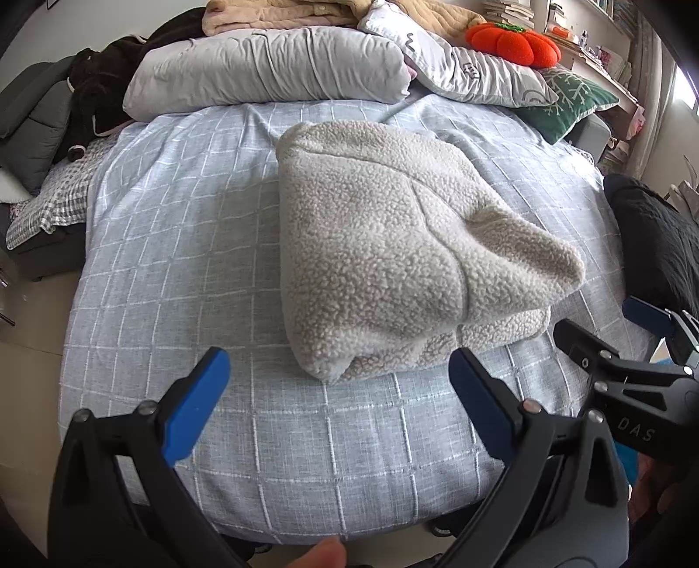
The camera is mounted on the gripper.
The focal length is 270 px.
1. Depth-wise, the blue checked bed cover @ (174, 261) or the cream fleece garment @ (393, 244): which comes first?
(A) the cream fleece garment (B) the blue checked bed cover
A
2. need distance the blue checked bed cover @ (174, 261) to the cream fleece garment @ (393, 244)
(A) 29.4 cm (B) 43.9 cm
A
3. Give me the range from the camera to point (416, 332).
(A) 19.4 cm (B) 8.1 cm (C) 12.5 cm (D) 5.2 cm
A
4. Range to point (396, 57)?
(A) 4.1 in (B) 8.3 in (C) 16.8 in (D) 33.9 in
C
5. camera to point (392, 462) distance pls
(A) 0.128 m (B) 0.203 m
B
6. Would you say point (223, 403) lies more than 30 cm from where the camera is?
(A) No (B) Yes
A
